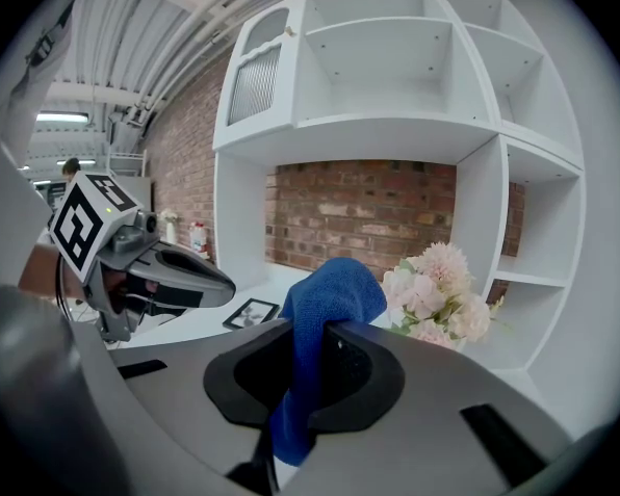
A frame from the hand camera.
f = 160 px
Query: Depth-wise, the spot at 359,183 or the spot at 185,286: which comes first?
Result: The spot at 185,286
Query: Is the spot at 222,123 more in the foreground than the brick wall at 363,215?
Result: Yes
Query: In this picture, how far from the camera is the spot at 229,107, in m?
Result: 0.329 m
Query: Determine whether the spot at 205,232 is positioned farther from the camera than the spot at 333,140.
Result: Yes
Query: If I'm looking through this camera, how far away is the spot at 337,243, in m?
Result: 0.620 m
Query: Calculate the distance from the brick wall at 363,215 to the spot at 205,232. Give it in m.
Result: 1.008 m
